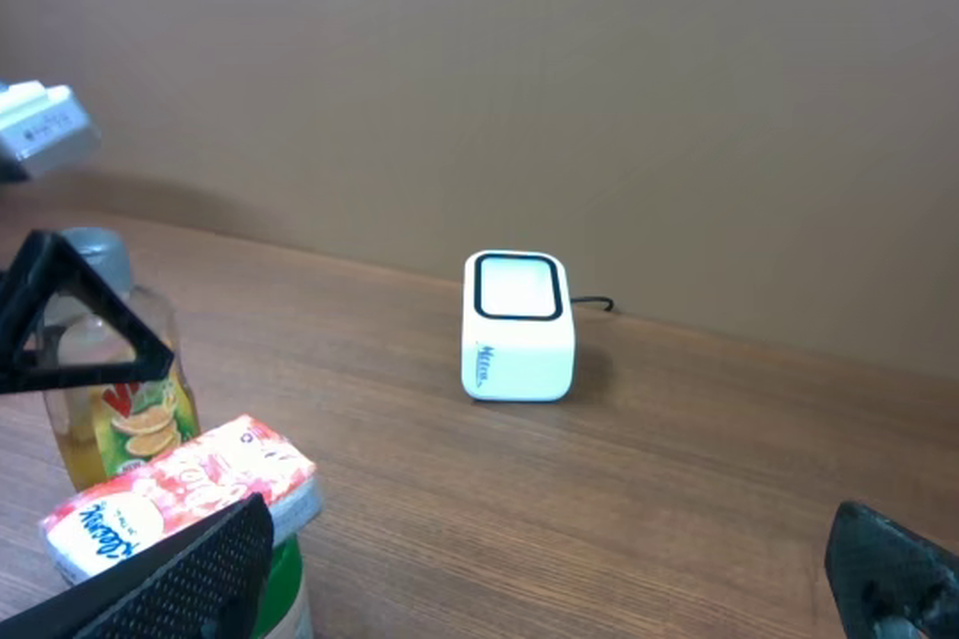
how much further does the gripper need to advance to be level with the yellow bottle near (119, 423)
Approximately 14.7 centimetres.
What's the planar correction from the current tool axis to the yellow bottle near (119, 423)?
It's 20.0 centimetres to the left and 8.3 centimetres down in the gripper's frame.
